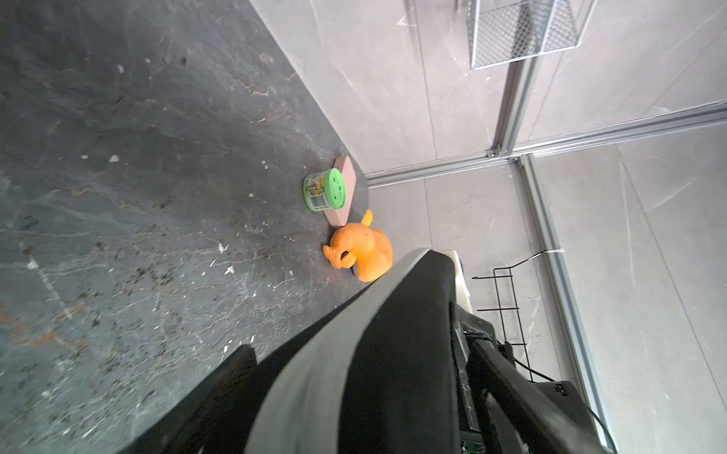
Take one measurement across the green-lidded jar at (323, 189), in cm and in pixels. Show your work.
Physical size ≈ 6.1 cm
Edge pixels: (321, 172), (326, 209)
Size in pixels = sqrt((326 - 321)^2 + (209 - 172)^2) = 37 px
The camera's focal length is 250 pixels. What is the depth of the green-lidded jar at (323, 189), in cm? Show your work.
Depth = focal length * physical size / size in pixels = 250 * 6.1 / 37 = 41.2 cm
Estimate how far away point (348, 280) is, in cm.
57.8
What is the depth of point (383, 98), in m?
0.566
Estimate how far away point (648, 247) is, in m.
0.587
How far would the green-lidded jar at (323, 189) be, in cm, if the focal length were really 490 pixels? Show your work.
Depth = focal length * physical size / size in pixels = 490 * 6.1 / 37 = 80.8 cm
